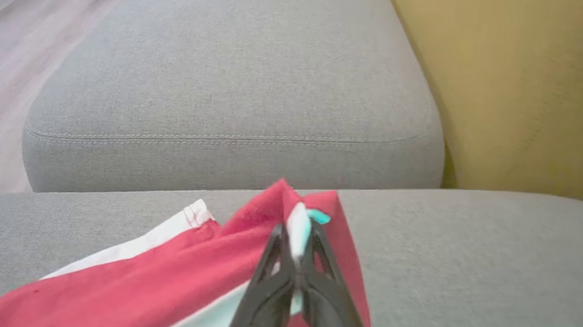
**What's the distance from my viewpoint to the yellow backrest at (567,59)? I need it in mm.**
313 mm

**Point (194,63) from the yellow backrest at (567,59), distance? I need it in mm.**
409 mm

**Determine the distance from point (434,315) to point (193,136). I need it in mm.**
309 mm

